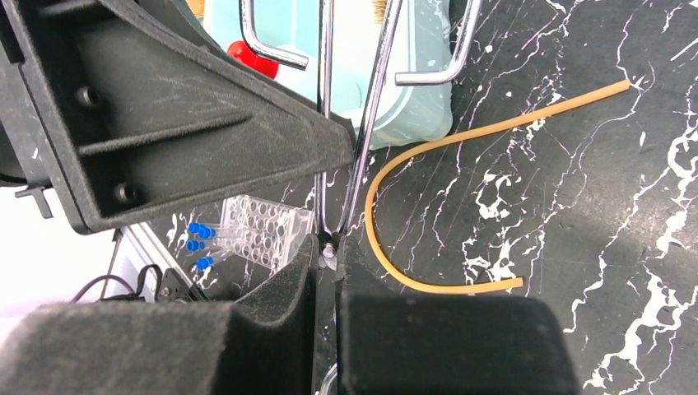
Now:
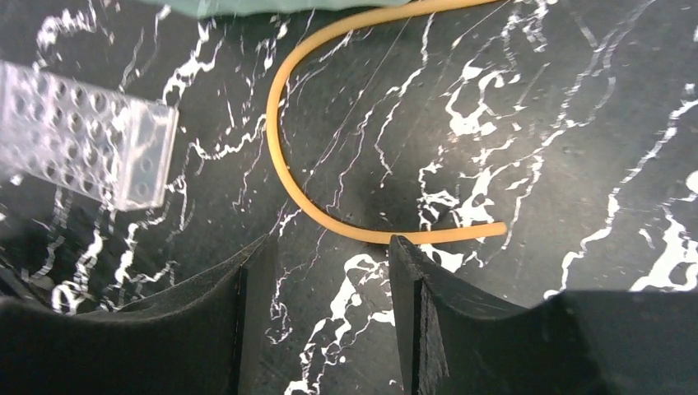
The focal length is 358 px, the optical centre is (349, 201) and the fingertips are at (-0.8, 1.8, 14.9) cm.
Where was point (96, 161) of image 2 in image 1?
[269, 245]
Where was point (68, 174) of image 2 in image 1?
[254, 253]
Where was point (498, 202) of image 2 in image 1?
[517, 263]
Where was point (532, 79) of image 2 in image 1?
[530, 179]
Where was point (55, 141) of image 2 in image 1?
[248, 234]
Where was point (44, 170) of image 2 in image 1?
[242, 252]
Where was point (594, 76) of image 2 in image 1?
[573, 173]
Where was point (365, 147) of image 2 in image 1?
[426, 230]
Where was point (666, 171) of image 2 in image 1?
[637, 237]
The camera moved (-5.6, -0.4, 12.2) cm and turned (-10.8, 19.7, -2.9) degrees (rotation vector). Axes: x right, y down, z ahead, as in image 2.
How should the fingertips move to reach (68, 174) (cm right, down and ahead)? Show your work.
Match in image 1: (254, 253)
Lens distortion: small, but the parallax is too slight for a reliable depth
Depth by eye ≈ 25.4 cm
Right of the camera ≈ -20.2 cm
Down from the camera ≈ -2.0 cm
From the fingertips = (right, down, depth) - fingertips = (-20.2, -2.0, 25.4) - (-0.8, 1.8, 14.9) = (-19.4, -3.8, 10.5) cm
Would the fingertips close on that exact spot? no
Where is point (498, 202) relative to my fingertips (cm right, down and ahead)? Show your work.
Match in image 1: (517, 263)
Lens distortion: small
With the camera's turn undone = (517, 263) rotated by (10.8, -19.7, 2.9) degrees = (380, 196)
Parallax in x = 380 - 498 = -118 px
Pixels from centre = 380 - 349 = 31 px
Depth = (focal length * move right - pixels from centre * move ahead) / parallax = (358 * (-5.6) - 31 * 12.2) / (-118) = (-2004.8 - 378.2) / (-118) = -2383 / (-118) = 20.2 cm
Right of the camera = (x - centre x) * depth / focal length = (498 - 349) * 20.2 / 358 = 8.4 cm
Down from the camera = (y - centre y) * depth / focal length = (202 - 201) * 20.2 / 358 = 0.1 cm
From the fingertips = (right, down, depth) - fingertips = (8.4, 0.1, 20.2) - (-0.8, 1.8, 14.9) = (9.2, -1.7, 5.3) cm
Would the fingertips close on that exact spot? no
